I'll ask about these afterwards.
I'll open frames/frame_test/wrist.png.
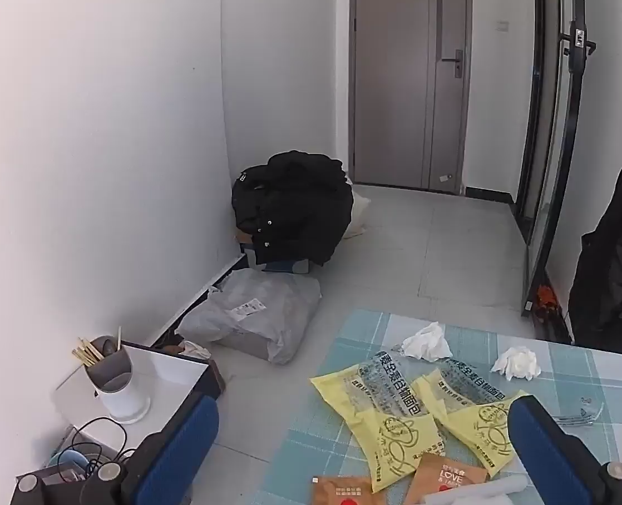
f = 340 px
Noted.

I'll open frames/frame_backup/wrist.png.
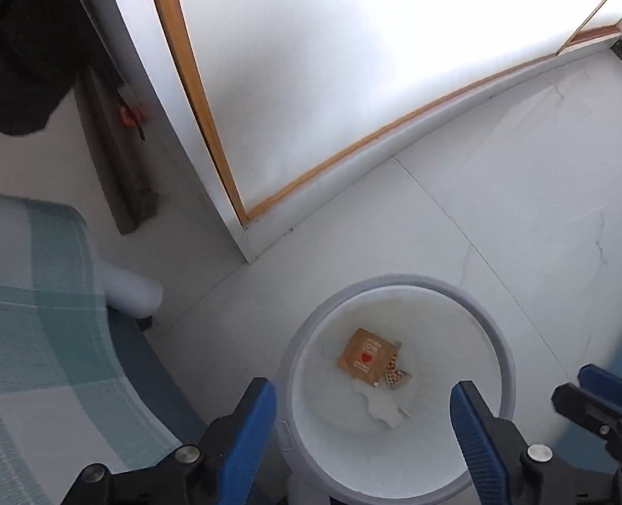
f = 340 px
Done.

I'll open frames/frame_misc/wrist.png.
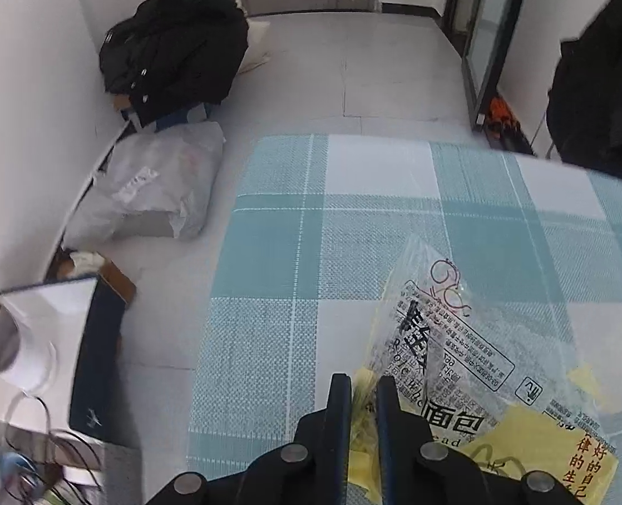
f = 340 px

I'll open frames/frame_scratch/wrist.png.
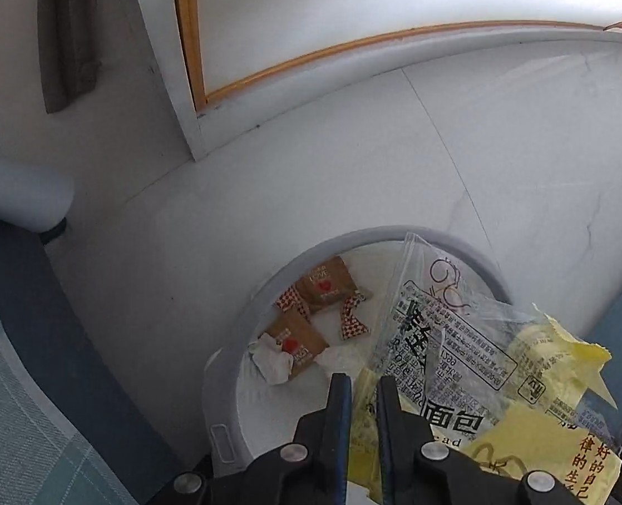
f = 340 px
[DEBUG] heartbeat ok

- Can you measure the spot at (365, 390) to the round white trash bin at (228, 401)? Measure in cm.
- 7.1 cm.
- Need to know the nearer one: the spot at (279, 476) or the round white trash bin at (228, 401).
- The spot at (279, 476).
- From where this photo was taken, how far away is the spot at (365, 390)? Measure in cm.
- 11.4 cm.
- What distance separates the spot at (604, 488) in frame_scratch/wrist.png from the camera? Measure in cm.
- 7.6 cm.
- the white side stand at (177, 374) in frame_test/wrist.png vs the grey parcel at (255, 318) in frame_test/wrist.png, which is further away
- The grey parcel.
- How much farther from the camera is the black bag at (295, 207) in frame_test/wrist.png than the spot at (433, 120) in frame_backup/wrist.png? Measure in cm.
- 62.2 cm.
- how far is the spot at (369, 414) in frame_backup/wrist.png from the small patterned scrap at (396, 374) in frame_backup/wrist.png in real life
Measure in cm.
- 6.6 cm.
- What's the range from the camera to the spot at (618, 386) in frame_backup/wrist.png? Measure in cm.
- 13.8 cm.
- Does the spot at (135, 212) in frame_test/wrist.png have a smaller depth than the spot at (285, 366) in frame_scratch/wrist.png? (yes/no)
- No.
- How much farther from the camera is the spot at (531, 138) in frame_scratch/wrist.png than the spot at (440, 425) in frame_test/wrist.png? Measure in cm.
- 18.2 cm.
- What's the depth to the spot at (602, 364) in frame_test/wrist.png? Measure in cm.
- 30.8 cm.
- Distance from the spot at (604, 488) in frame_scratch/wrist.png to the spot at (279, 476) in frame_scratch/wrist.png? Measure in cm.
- 13.8 cm.
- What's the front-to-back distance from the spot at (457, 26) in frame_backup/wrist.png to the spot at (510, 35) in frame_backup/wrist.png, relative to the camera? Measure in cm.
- 7.8 cm.
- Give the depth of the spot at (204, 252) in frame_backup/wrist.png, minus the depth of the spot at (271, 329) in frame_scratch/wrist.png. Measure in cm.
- 13.7 cm.
